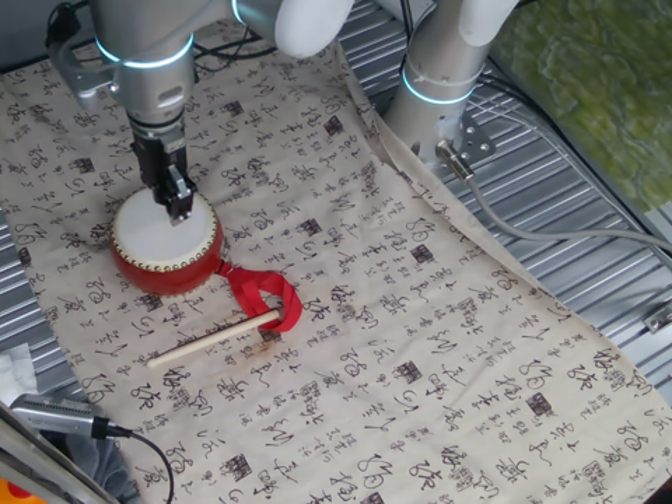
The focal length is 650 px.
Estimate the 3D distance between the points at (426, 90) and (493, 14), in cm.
17.7
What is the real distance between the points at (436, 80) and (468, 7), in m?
0.162
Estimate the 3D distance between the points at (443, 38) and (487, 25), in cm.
6.7
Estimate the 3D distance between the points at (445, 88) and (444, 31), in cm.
11.1
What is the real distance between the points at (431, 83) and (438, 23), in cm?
10.9
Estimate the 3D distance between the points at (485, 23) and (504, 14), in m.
0.039
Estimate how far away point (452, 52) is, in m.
0.982
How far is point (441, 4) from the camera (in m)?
0.936
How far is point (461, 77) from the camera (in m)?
1.029
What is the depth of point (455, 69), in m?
1.010
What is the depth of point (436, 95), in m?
1.067
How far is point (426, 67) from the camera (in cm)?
103.1
